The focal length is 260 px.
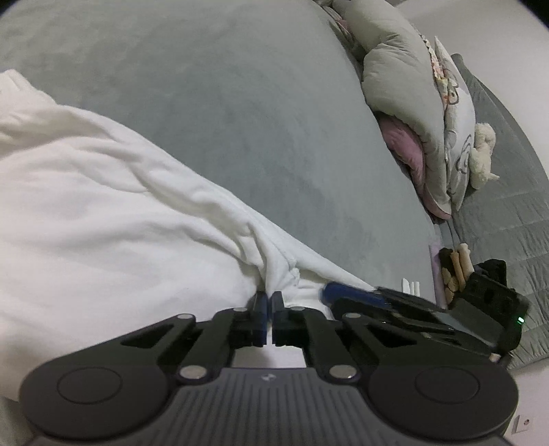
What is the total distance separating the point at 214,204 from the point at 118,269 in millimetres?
65

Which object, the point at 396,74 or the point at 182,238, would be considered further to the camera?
the point at 396,74

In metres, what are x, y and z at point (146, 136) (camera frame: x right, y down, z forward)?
(-0.075, -0.061, 0.134)

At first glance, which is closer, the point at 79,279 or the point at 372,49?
the point at 79,279

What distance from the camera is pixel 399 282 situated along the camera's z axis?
1.236 ft

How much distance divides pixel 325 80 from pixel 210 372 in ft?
1.607

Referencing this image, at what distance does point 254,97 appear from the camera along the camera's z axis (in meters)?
0.224

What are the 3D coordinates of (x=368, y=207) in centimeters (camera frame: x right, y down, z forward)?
(14.5, -4.3, 34.9)

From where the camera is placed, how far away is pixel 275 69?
0.275 metres

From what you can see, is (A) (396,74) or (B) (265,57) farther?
(A) (396,74)

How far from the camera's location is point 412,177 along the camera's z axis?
0.698 metres

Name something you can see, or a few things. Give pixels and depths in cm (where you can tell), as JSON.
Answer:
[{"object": "pale plush toy", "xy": [484, 154]}, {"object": "white garment", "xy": [120, 220], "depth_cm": 10.7}, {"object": "grey bed", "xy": [223, 103], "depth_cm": 19.1}]

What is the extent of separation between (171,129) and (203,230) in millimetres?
74

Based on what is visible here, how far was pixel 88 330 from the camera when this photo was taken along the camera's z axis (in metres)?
0.085

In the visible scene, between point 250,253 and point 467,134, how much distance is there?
86.4 centimetres

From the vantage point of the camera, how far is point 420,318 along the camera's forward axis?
0.168 metres

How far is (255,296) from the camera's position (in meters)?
0.154

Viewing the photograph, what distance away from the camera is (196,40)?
18.7 centimetres
